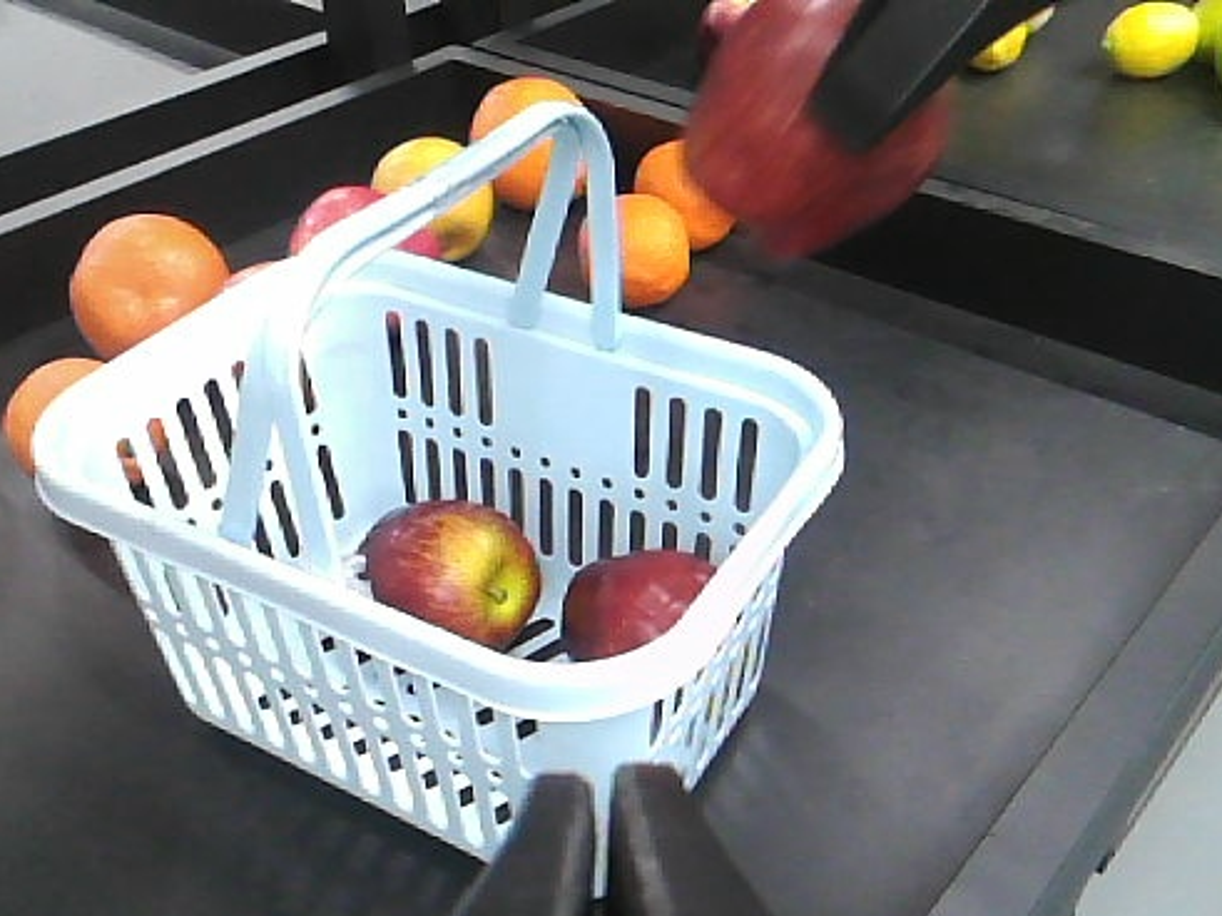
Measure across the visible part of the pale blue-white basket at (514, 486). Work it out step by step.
Real size ~ 25.3 cm
Opposite edges: (230, 731), (692, 334)
Size in pixels = sqrt((692 - 230)**2 + (731 - 334)**2) = 609 px
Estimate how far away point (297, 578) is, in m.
0.390
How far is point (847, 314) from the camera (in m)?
0.799
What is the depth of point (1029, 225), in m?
0.742
